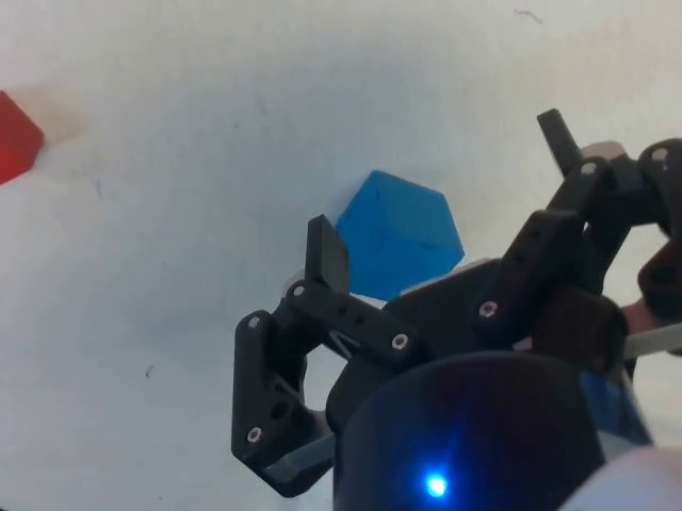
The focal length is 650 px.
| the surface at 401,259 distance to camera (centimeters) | 34 |
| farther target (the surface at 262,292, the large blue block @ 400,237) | surface at 262,292 |
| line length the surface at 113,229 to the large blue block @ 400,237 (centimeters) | 16 |
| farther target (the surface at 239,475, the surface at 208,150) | surface at 239,475 |
